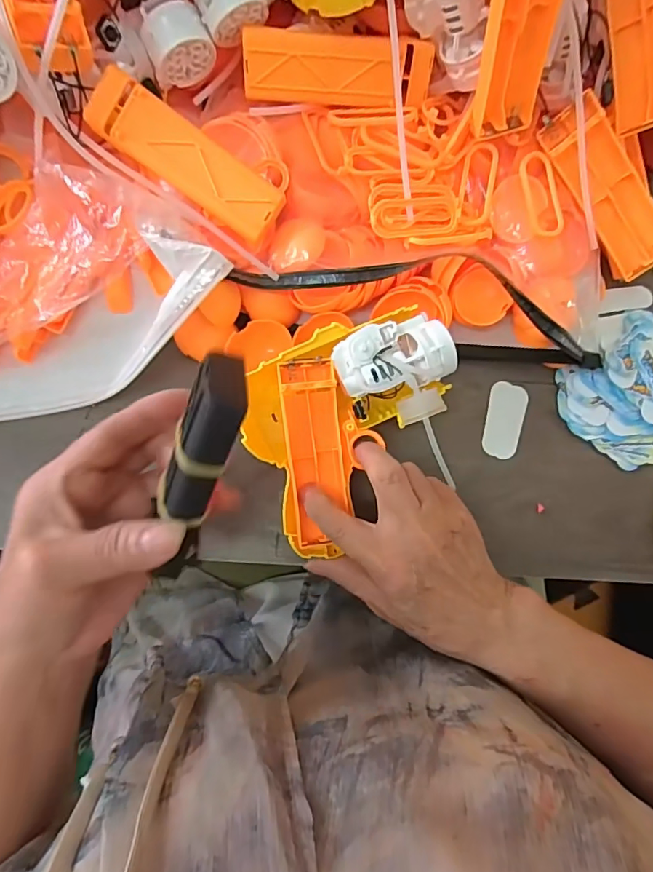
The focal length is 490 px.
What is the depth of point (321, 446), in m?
0.28
